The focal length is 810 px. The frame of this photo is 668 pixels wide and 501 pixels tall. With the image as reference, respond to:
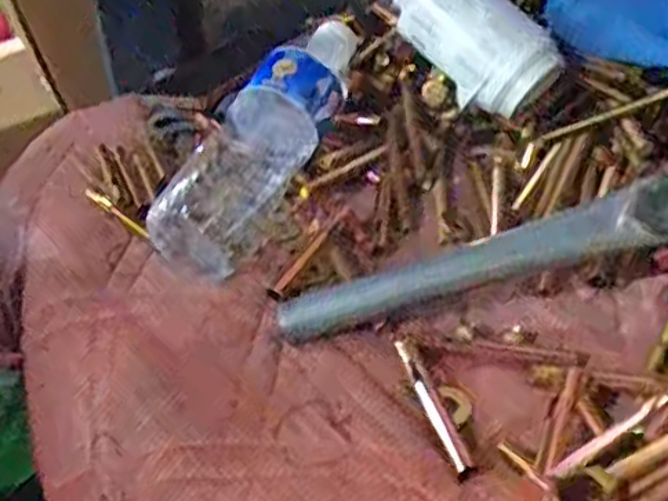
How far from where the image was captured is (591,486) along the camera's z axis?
344 millimetres

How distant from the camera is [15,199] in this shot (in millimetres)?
582

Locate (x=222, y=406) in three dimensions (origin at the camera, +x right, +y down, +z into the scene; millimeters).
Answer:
(-56, 79, 405)

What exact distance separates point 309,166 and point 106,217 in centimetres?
14.1

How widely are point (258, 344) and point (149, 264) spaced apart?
10.3 centimetres

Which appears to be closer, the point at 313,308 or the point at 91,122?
the point at 313,308

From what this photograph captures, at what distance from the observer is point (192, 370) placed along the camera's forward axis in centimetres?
42.4

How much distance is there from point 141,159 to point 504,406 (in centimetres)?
32.9

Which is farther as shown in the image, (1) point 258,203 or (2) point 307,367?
(1) point 258,203

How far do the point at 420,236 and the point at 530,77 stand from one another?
124mm

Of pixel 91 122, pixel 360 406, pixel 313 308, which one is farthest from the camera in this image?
pixel 91 122

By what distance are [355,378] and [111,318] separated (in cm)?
15.0

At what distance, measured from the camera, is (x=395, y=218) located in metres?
0.531

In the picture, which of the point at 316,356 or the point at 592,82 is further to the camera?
the point at 592,82

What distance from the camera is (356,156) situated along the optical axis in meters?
0.558

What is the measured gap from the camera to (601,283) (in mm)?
474

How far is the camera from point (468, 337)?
435 mm

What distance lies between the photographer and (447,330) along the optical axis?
0.437 meters

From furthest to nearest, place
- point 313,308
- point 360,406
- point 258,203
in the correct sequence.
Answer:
1. point 258,203
2. point 313,308
3. point 360,406

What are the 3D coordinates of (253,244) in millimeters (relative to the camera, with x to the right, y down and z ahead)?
(-50, -3, 498)

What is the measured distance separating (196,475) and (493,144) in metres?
0.326

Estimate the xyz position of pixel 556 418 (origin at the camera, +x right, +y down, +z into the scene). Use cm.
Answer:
(10.1, 7.6, 37.0)

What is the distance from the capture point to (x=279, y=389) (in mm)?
411
